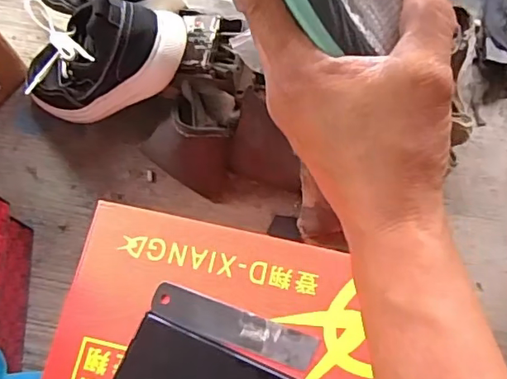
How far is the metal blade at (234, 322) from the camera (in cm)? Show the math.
Edges: (152, 297), (314, 358)
True span ≈ 16.6 cm
Span in pixels = √((314 - 152)² + (358 - 297)²) = 173 px
Focal length ≈ 540 px
Distance from the camera = focal length · true span / span in pixels = 540 · 16.6 / 173 = 51.8 cm
